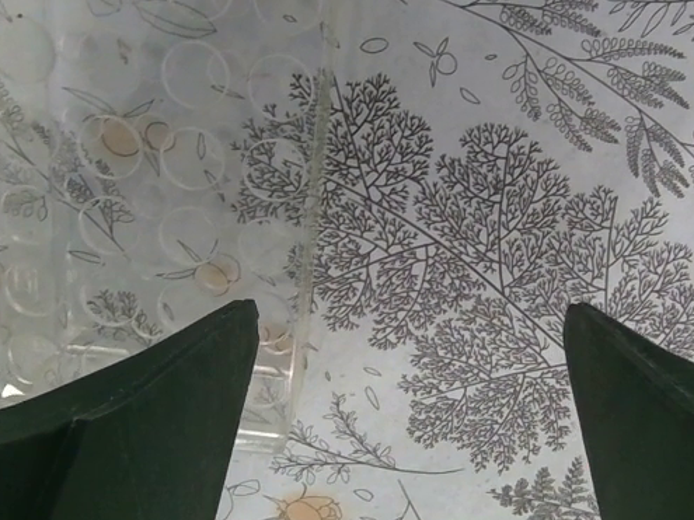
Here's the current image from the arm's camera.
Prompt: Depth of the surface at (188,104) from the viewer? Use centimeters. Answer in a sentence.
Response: The surface at (188,104) sits 17.2 cm from the camera.

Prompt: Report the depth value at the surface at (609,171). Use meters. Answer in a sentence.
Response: From where the picture was taken, the surface at (609,171) is about 0.166 m away.

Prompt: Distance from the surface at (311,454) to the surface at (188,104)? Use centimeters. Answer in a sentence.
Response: distance from the surface at (188,104) to the surface at (311,454) is roughly 11.9 cm

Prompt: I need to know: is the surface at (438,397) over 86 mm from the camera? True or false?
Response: true

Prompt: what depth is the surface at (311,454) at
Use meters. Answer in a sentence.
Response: Relative to the camera, the surface at (311,454) sits at a depth of 0.209 m.

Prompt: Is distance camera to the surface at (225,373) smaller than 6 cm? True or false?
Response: false

